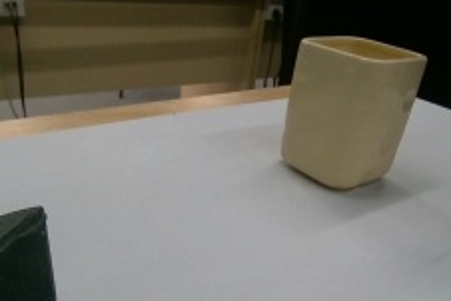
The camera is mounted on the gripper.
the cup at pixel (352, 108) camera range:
13.1 inches
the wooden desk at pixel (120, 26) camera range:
63.8 inches
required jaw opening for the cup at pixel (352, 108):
3.9 inches
